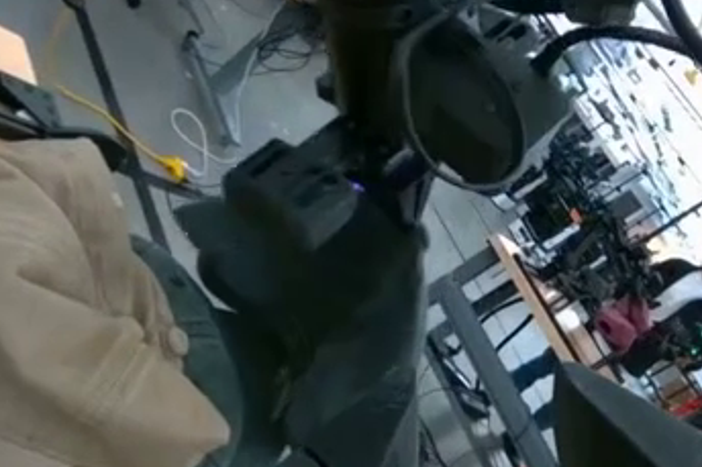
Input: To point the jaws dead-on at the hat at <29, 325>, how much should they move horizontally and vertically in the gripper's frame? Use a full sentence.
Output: Aligning the claw with the hat at <29, 325> in the gripper's frame takes 144 mm to the left and 38 mm down.
